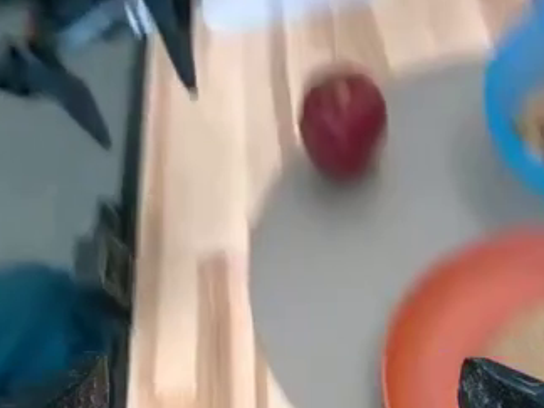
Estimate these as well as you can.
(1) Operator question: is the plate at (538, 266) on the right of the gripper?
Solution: yes
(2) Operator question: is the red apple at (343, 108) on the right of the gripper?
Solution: yes
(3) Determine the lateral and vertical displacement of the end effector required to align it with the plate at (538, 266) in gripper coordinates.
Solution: Move 18.7 centimetres right and 5.8 centimetres down.
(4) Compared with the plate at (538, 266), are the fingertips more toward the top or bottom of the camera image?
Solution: The fingertips are nearer the bottom of the camera image than the plate at (538, 266).
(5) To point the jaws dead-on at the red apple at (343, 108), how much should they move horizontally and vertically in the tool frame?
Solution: You'd move 6.4 centimetres right and 3.8 centimetres up.
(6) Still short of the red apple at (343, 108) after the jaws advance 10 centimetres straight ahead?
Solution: yes
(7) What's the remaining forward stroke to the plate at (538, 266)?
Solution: Still 24.5 centimetres.
